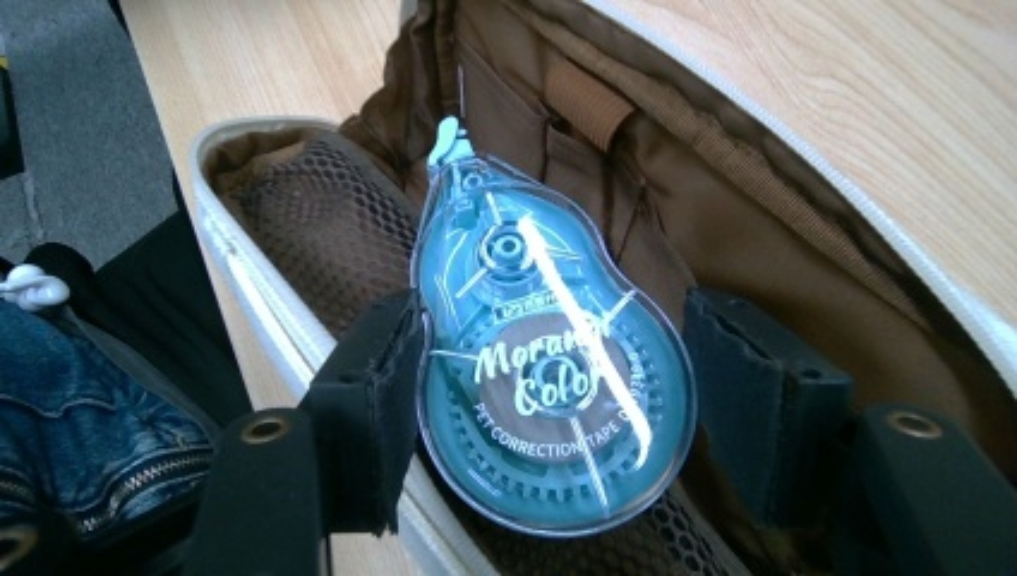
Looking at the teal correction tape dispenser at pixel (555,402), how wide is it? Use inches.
I'd say 1.6 in.
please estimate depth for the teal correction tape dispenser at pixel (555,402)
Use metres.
The depth is 0.080 m.
